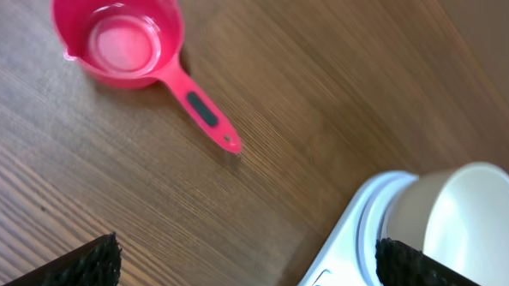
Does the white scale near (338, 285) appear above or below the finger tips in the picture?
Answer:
Below.
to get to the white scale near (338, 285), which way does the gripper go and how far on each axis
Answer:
Right by 8.7 centimeters; down by 17.5 centimeters; forward by 12.7 centimeters.
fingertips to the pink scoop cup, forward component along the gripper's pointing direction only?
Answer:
Approx. 19.1 centimeters.
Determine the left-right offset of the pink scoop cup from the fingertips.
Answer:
Left by 11.6 centimeters.
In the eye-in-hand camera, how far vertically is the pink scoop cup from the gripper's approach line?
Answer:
Up by 5.9 centimeters.
